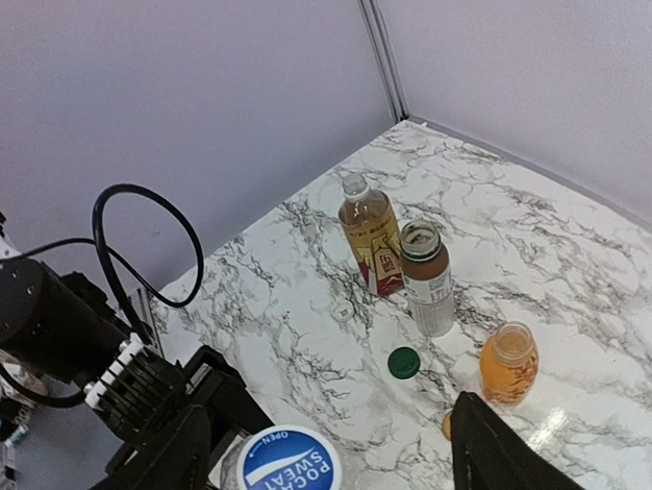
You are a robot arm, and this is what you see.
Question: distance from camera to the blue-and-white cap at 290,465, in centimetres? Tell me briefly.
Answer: I'd estimate 8.2 cm.

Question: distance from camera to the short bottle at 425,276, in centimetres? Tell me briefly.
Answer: I'd estimate 34.6 cm.

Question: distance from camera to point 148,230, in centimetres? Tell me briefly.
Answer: I'd estimate 66.1 cm.

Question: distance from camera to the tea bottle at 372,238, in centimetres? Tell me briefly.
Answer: I'd estimate 42.3 cm.

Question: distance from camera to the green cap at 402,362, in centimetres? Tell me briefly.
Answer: I'd estimate 41.9 cm.

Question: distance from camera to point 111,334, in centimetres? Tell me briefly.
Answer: I'd estimate 20.1 cm.

